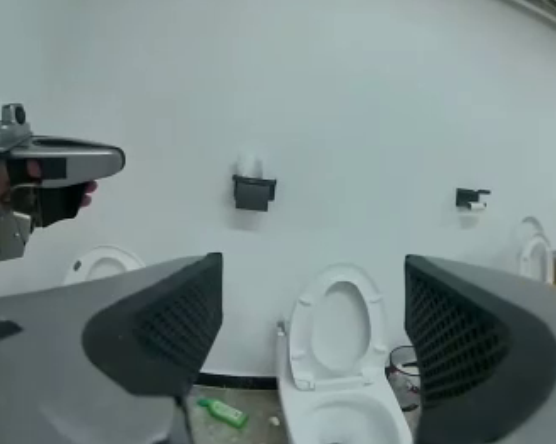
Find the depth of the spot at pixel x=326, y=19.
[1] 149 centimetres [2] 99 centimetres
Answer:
2
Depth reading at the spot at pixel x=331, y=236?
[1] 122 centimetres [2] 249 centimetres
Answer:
1
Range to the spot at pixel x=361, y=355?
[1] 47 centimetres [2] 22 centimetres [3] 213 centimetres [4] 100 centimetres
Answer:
4
